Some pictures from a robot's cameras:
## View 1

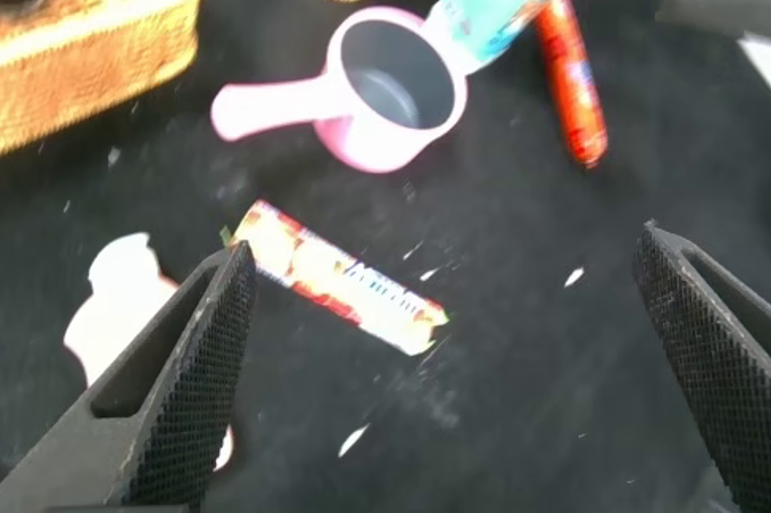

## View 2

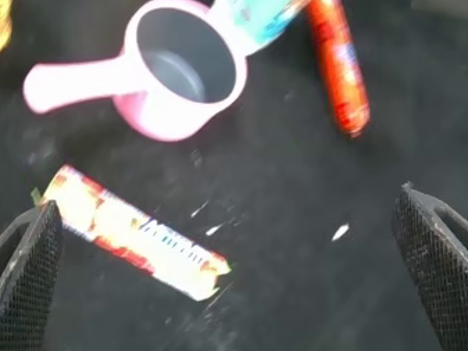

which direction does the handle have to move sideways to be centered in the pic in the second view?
right
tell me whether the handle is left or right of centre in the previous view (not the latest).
left
